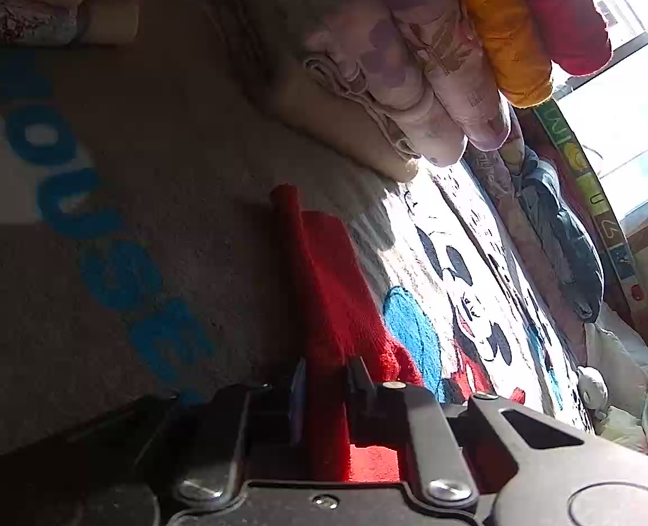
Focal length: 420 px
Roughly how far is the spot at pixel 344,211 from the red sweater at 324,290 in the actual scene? 4.4 inches
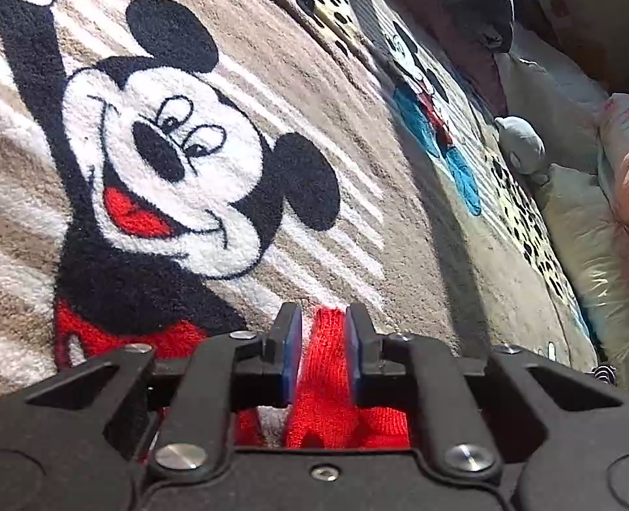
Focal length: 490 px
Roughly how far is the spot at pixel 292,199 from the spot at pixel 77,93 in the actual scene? 4.8 inches
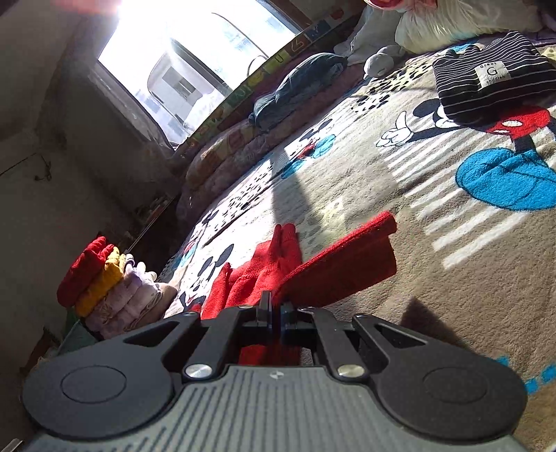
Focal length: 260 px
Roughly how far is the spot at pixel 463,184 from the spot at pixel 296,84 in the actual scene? 44.3 inches
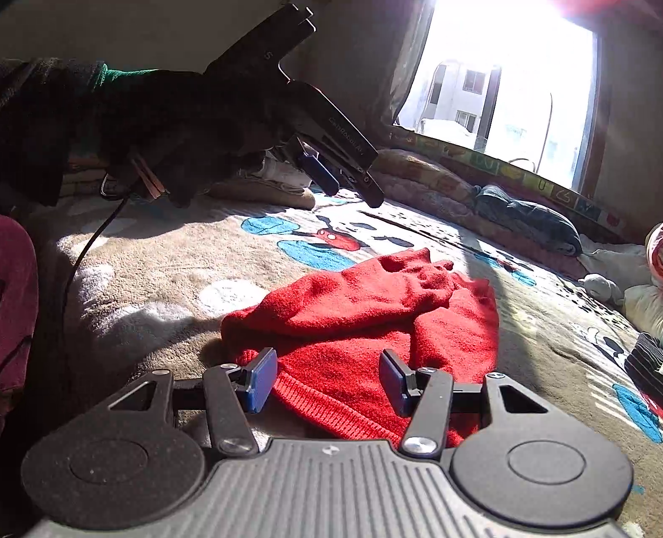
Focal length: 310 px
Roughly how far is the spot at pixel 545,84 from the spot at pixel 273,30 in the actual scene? 80.3 inches
